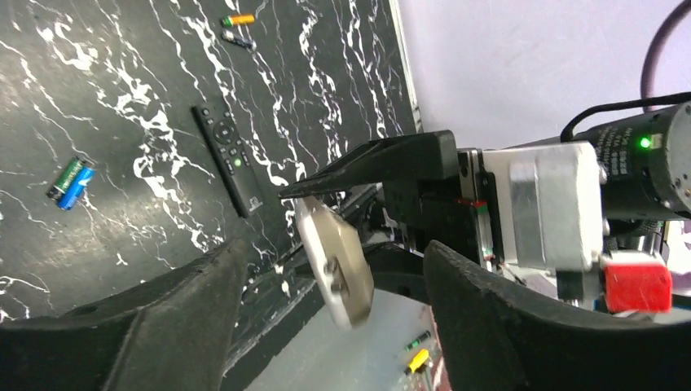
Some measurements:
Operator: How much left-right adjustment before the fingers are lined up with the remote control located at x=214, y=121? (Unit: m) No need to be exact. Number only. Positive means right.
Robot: -0.14
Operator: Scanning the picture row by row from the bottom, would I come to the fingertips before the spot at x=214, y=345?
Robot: no
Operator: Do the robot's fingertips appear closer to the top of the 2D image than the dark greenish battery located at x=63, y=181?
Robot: no
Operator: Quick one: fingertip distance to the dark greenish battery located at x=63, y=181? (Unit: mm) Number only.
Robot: 299
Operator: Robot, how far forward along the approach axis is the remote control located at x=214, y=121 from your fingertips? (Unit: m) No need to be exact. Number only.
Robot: 0.25
